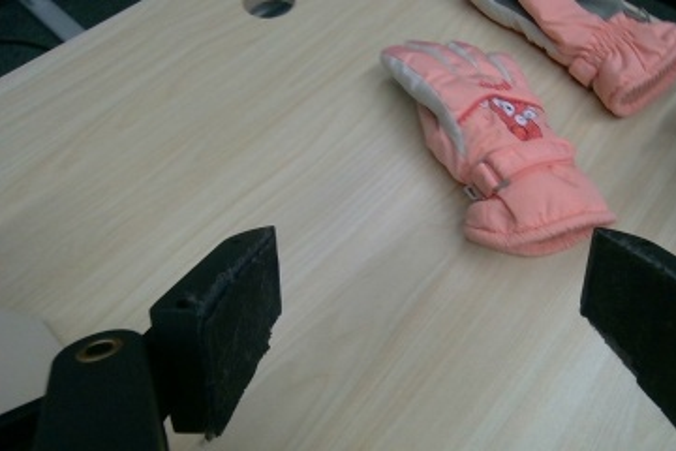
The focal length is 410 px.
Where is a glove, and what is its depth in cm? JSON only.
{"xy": [537, 209], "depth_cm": 25.3}
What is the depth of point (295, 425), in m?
0.237
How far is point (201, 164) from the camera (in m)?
0.307
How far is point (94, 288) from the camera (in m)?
0.263
